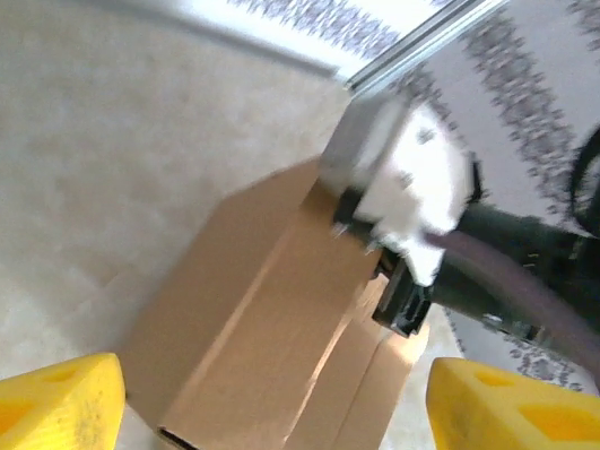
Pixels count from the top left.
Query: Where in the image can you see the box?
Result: x=257, y=326
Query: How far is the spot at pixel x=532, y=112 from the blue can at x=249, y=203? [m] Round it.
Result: no blue can visible
